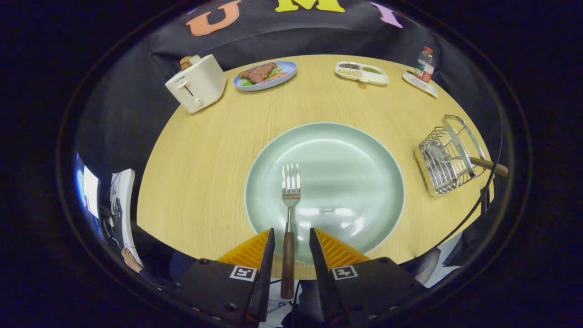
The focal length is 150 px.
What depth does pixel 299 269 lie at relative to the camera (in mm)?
137

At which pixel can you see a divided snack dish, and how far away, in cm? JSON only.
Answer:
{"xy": [362, 73], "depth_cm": 30.3}

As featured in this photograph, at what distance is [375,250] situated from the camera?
0.442 ft

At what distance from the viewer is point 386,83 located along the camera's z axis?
0.888 feet

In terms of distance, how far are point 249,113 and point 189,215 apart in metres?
0.263

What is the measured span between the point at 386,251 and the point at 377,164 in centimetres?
14.0

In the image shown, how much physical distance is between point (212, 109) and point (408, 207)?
0.502 meters

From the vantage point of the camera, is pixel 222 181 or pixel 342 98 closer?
pixel 222 181

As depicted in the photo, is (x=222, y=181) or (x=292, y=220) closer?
(x=292, y=220)

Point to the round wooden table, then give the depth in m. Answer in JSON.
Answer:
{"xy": [205, 173], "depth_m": 0.230}

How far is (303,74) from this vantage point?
1.164 feet

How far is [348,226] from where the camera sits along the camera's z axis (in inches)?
6.14

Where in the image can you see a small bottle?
[424,65]

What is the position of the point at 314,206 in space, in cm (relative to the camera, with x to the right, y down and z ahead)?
(2.3, 5.4, 17.7)

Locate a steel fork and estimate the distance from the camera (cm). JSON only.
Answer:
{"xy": [290, 191], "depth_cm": 18.7}

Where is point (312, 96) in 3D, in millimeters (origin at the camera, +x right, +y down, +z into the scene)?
(38, -182, 288)

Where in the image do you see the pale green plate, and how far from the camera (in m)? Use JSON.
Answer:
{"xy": [364, 155], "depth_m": 0.195}

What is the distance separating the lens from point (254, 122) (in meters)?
0.272

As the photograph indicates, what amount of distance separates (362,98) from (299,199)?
27.8 centimetres

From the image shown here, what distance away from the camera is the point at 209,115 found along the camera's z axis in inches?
12.58

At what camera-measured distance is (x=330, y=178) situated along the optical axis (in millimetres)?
190

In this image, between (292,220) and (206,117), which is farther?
(206,117)

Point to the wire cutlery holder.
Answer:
(448, 157)
